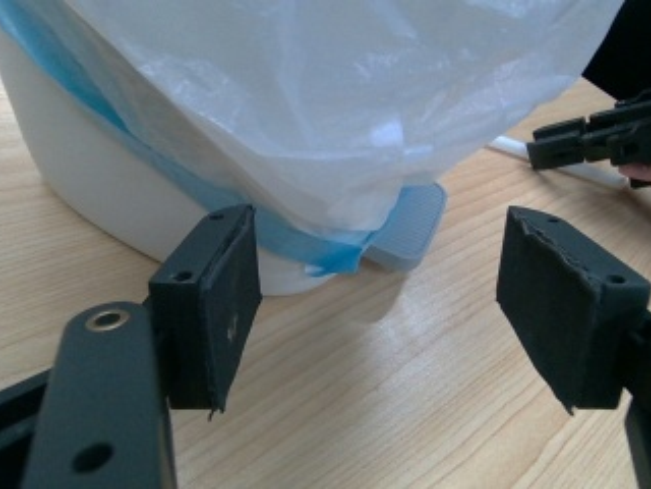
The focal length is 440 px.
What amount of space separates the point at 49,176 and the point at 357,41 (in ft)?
0.565

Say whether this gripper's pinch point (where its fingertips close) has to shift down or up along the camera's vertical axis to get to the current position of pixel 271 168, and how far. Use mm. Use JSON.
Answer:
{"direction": "up", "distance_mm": 25}

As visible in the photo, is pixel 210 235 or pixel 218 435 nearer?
pixel 210 235

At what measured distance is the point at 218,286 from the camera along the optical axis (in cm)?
8.2

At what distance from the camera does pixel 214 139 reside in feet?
0.349

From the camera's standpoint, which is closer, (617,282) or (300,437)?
(617,282)

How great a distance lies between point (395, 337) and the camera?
0.212 meters

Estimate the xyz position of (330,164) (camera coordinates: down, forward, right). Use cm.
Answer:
(-2.1, 11.4, 0.2)

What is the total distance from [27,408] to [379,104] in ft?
0.314

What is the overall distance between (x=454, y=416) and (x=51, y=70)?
19.8cm

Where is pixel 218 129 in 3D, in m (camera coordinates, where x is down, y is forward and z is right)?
(-0.026, 0.101, -0.024)

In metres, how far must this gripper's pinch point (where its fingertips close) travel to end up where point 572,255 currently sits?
0.043

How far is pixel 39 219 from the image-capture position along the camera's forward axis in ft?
0.691

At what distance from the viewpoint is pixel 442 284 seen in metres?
0.241

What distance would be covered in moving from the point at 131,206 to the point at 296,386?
100 mm

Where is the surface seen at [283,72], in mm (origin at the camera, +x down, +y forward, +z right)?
(-38, 98, -9)

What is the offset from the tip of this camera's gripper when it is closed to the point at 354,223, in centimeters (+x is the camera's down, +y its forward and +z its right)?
(-1.4, 4.6, -0.6)

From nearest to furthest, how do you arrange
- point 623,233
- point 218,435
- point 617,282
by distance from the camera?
point 617,282
point 218,435
point 623,233

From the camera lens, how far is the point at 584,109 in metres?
0.454

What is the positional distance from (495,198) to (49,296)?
0.268 meters

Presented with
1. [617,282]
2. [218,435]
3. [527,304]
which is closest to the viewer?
[617,282]

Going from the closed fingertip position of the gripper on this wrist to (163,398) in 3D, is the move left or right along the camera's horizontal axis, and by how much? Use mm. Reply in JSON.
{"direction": "left", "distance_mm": 40}

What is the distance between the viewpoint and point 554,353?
0.086 m

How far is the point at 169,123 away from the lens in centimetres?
12.9

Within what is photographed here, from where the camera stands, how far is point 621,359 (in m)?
0.075

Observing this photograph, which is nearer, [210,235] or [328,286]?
[210,235]
